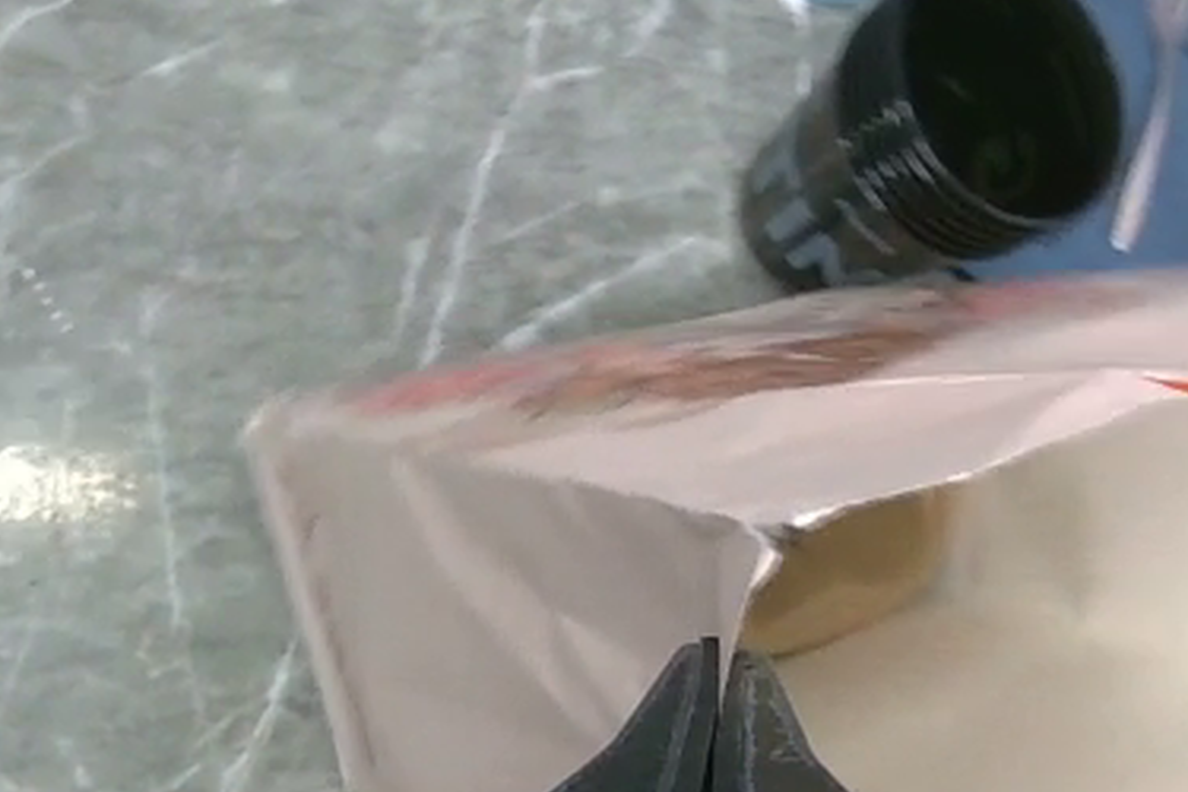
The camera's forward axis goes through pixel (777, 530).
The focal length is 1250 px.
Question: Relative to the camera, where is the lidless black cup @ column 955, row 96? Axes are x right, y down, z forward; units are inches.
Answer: (2.4, -5.8, 16.5)

